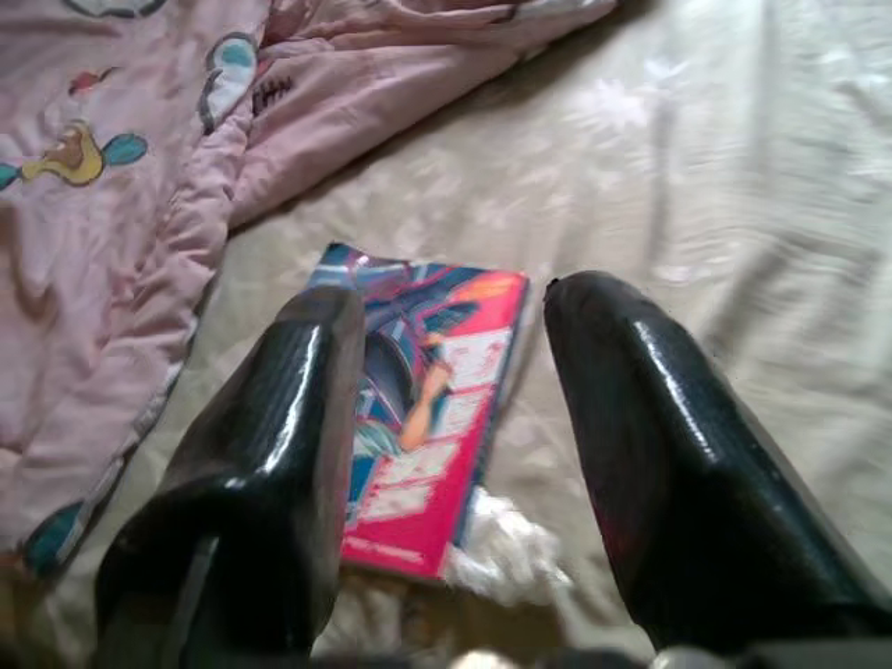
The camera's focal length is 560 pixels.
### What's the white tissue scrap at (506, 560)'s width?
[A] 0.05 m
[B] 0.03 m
[A] 0.05 m

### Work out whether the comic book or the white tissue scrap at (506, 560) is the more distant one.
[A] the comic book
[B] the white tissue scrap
[A] the comic book

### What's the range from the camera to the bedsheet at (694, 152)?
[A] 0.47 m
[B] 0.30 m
[A] 0.47 m

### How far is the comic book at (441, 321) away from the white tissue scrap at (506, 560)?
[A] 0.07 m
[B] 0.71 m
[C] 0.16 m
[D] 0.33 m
[C] 0.16 m

